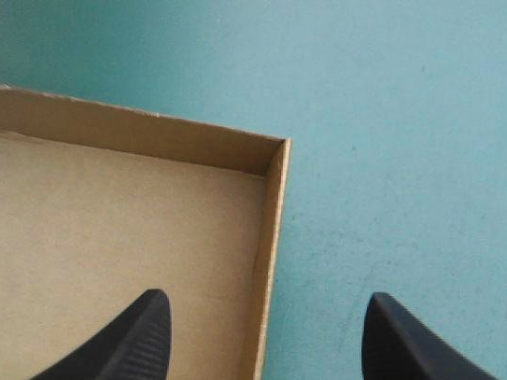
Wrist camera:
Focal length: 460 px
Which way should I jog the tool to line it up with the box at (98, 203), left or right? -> left
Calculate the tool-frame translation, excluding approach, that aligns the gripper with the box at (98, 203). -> left 117 millimetres, then down 42 millimetres
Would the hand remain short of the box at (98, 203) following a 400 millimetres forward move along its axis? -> nope
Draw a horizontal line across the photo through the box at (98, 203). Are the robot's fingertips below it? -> yep
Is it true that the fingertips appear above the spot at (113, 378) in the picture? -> yep
